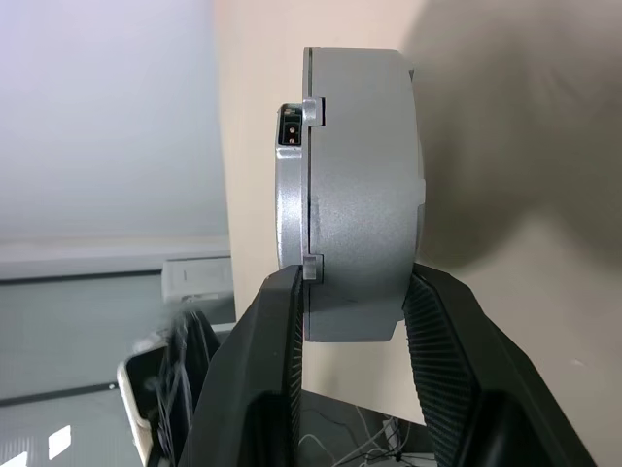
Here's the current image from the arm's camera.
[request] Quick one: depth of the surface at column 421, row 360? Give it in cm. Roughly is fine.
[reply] 8 cm.
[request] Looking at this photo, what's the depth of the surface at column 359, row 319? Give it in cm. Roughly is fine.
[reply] 10 cm.
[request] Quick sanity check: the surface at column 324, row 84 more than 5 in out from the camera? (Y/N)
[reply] N.
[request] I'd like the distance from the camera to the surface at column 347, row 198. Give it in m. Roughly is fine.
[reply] 0.09 m.
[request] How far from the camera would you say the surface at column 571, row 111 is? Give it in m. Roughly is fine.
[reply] 0.10 m.
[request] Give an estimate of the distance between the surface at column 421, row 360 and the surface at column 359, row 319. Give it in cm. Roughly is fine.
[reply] 2 cm.
